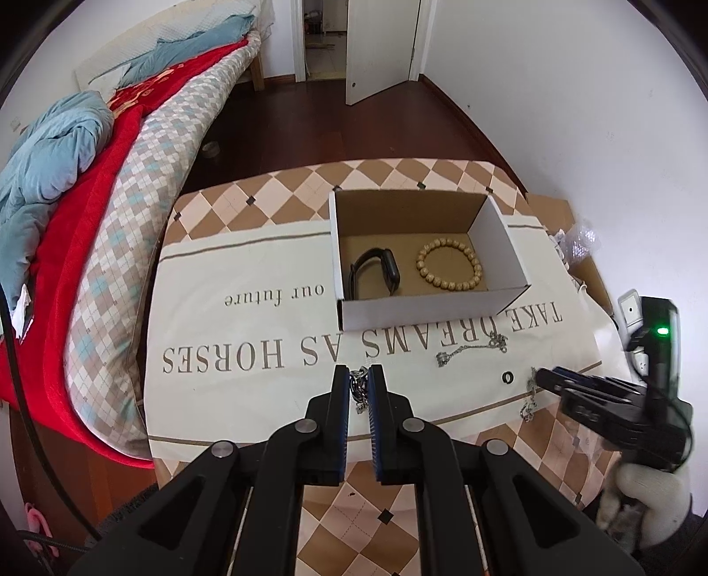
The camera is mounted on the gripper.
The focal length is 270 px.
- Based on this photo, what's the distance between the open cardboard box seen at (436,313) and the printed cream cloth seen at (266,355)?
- 16.9 cm
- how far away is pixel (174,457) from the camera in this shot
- 19.7 cm
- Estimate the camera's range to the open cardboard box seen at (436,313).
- 24.7 cm
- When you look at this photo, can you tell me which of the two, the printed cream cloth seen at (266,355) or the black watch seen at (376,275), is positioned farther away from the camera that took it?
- the black watch
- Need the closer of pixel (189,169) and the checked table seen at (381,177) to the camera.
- the checked table seen at (381,177)
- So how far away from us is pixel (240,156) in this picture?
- 106.5 cm
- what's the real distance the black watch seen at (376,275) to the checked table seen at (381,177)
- 16.6 cm
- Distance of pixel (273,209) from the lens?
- 33.1 cm
